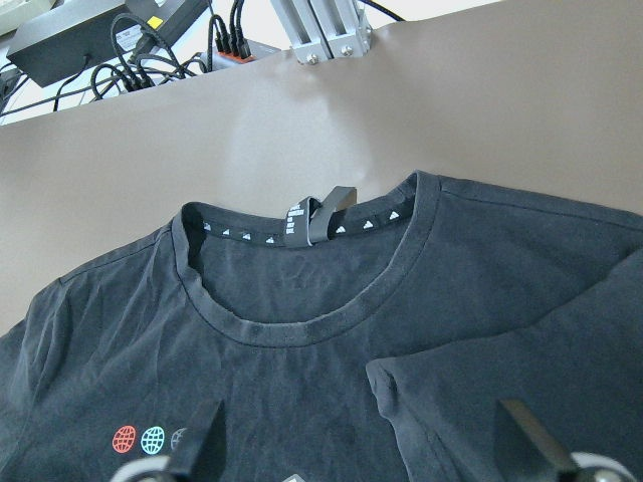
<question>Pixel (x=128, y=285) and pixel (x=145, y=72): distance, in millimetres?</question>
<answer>About 324 millimetres.</answer>
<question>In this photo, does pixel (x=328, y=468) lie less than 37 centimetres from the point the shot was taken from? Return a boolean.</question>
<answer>True</answer>
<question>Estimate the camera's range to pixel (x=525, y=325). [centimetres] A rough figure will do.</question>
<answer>About 27 centimetres.</answer>
